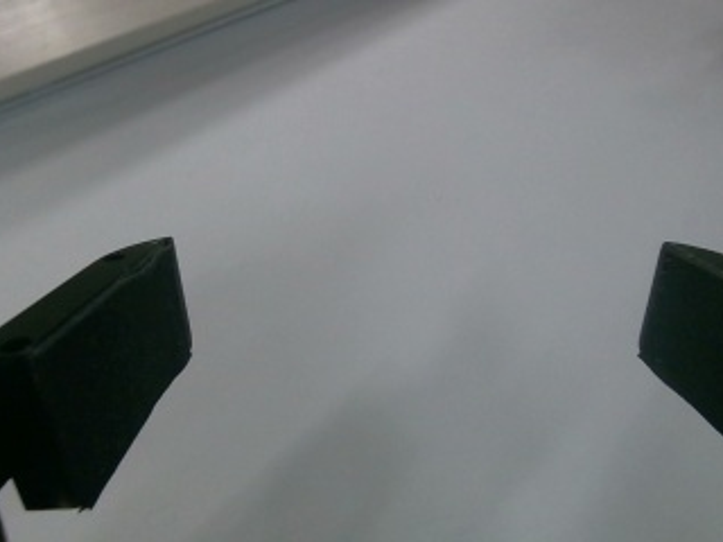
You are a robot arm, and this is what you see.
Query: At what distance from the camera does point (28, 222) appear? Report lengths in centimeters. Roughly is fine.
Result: 19
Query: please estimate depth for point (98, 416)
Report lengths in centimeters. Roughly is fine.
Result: 7
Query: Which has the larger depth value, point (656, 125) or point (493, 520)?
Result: point (656, 125)
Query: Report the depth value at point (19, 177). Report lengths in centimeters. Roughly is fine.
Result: 20
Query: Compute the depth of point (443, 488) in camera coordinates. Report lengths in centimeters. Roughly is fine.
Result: 13
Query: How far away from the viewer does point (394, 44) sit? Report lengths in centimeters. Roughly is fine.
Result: 26
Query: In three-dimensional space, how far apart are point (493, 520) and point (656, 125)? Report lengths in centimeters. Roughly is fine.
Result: 20
